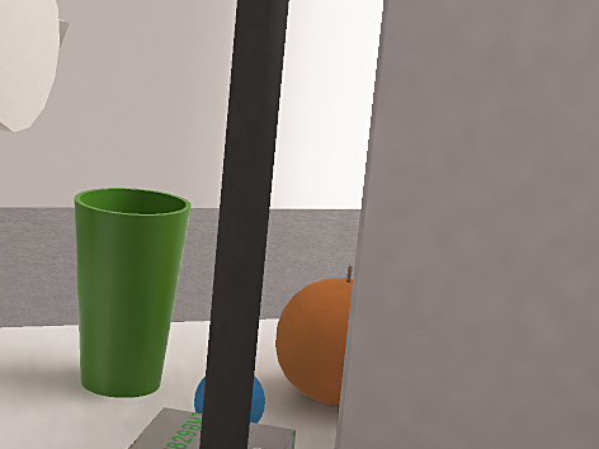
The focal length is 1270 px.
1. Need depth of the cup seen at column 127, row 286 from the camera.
73.4 cm
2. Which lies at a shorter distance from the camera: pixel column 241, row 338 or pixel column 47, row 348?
pixel column 241, row 338
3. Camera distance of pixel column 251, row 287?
50.4 cm
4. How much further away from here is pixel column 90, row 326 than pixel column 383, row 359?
29.1 cm
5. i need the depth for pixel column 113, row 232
72.4 cm
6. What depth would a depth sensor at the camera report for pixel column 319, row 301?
75.2 cm
